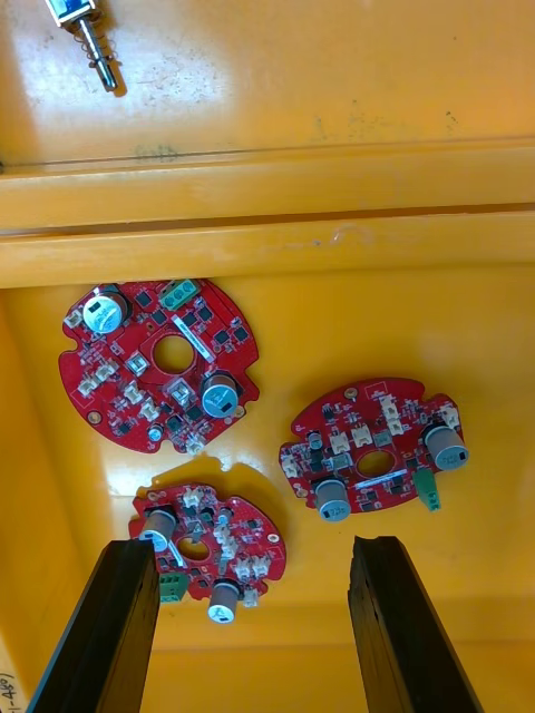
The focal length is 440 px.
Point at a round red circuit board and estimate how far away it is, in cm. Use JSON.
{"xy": [390, 419], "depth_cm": 20.4}
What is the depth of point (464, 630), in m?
0.286
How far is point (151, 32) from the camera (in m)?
0.163
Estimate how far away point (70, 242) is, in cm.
12.9
